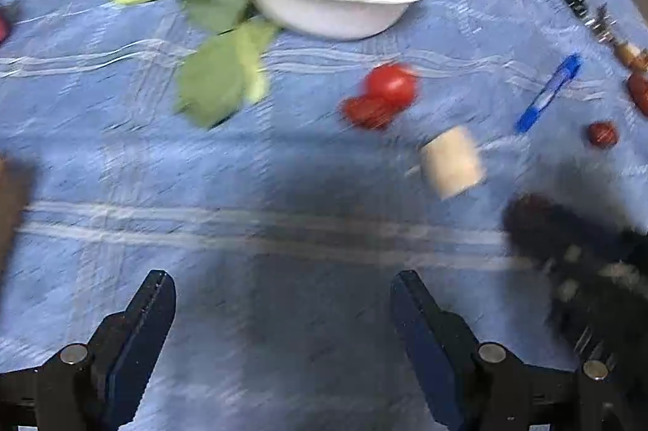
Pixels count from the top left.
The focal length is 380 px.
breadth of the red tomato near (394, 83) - 3 centimetres
